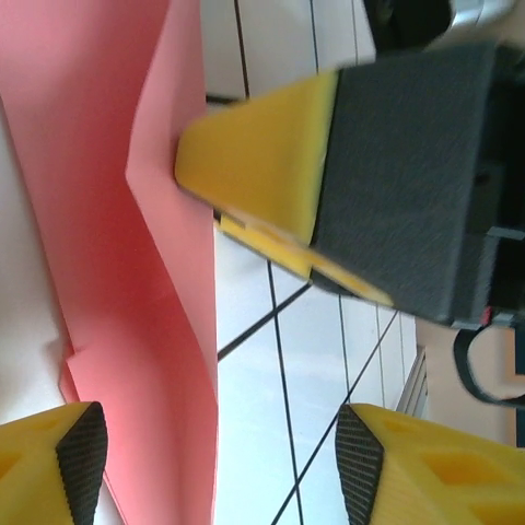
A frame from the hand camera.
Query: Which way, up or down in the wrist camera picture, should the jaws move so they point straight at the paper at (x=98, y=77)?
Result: In the camera picture, the vertical way to aim at the paper at (x=98, y=77) is up.
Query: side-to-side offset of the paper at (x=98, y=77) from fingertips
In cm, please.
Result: Measured sideways from the fingers, the position of the paper at (x=98, y=77) is 3.4 cm to the left.
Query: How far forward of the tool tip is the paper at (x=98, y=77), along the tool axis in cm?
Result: The gripper's remaining advance to be level with the paper at (x=98, y=77) is 6.4 cm.
